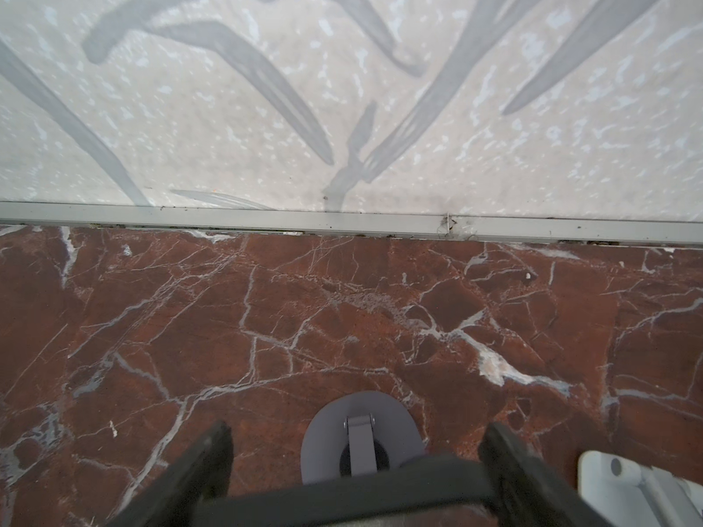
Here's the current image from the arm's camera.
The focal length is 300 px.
Question: Say whether the spot at (x=561, y=315) is located less than 0.5 m from the camera that shot this. True or false?
Answer: true

Question: For this image, determine the depth of the spot at (x=278, y=351). Use m. Roughly is fine. Number only.
Answer: 0.23

Question: Can you tell how far the spot at (x=676, y=435) is from the camera? Use m. Roughly is fine. Number only.
Answer: 0.20

Question: Find the distance between the spot at (x=72, y=425) and the camera. Use m. Roughly is fine. Number only.
Answer: 0.22

Question: So how far is the spot at (x=676, y=435) from the spot at (x=278, y=351)? Use m. Roughly is fine. Number only.
Answer: 0.28

Question: Estimate the camera's range to the spot at (x=248, y=332). Use m. Roughly is fine. Number only.
Answer: 0.24

Question: Now determine: the spot at (x=220, y=171) or the spot at (x=396, y=34), which is farther from the camera?
Answer: spot at (x=220, y=171)

Question: Next, the distance between the spot at (x=248, y=332) and the spot at (x=72, y=425). Use m. Roughly is fine. Number only.
Answer: 0.14

